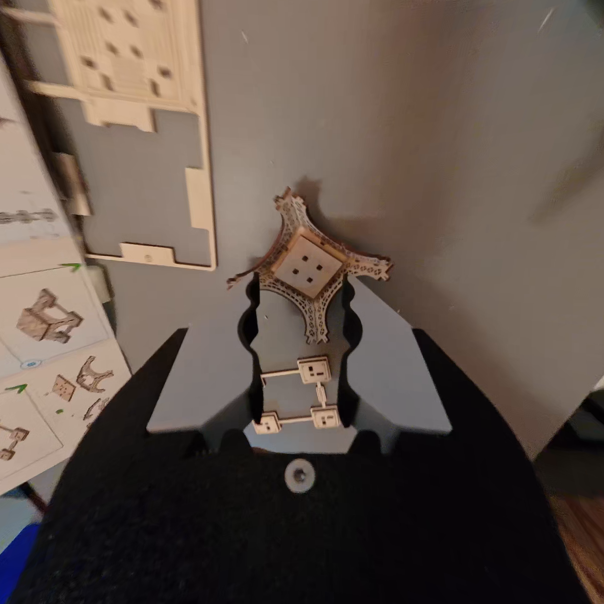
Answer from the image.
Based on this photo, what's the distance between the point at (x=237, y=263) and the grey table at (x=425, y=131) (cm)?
13.2 cm.
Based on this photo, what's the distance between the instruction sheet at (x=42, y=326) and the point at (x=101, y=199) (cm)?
9.3 cm.
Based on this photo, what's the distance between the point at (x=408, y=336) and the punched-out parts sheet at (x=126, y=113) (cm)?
17.4 cm.
